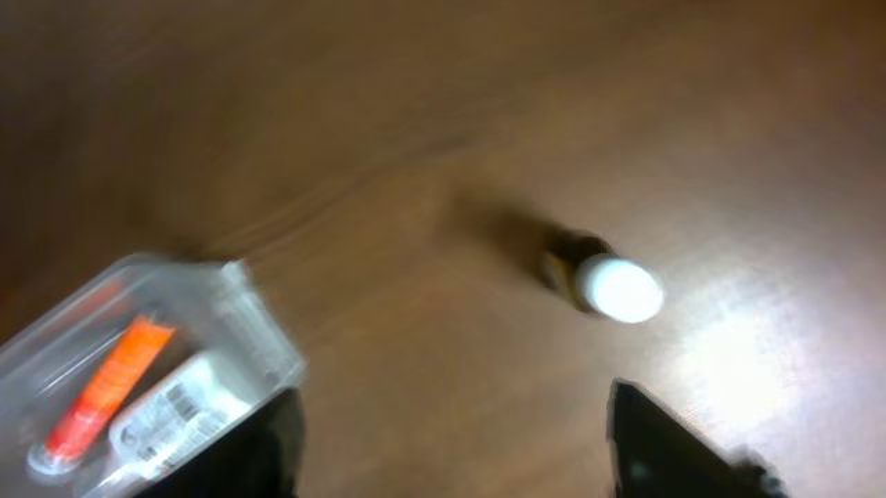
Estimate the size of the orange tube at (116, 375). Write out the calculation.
Actual size ≈ 12.4 cm
Opposite edges: (54, 460), (155, 324)
Size in the image = sqrt((155 - 54)^2 + (460 - 324)^2) = 169 px
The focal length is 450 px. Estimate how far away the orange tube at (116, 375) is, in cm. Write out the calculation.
Depth = focal length * actual size / size in the image = 450 * 12.4 / 169 = 33.0 cm
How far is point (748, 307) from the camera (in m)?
0.333
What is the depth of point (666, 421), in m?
0.075
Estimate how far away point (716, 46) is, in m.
0.319
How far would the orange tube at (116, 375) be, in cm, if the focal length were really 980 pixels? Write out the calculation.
Depth = focal length * actual size / size in the image = 980 * 12.4 / 169 = 71.9 cm
